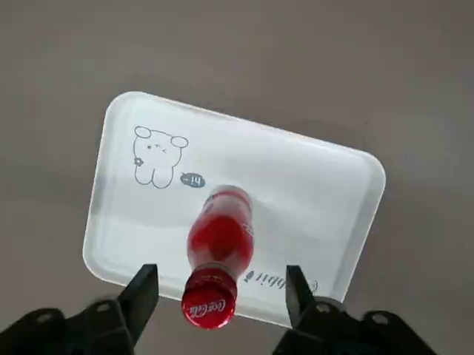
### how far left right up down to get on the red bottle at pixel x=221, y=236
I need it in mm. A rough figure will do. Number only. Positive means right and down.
[-4, -9]

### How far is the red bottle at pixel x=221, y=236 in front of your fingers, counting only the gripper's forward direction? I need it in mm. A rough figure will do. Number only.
38

